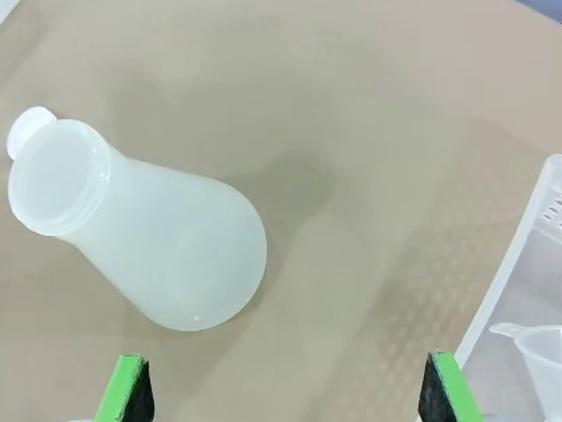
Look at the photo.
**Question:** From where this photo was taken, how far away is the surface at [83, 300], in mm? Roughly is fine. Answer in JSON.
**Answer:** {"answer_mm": 343}

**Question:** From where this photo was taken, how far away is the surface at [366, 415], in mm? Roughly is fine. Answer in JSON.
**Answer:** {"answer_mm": 281}

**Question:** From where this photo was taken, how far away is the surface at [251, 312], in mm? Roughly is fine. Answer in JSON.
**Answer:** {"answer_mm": 315}

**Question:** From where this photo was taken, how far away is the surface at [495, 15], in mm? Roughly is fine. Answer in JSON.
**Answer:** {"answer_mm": 343}

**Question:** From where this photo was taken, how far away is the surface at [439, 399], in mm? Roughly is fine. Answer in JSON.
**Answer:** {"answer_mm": 115}

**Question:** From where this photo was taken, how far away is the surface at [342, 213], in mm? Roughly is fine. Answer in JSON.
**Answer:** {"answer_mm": 322}

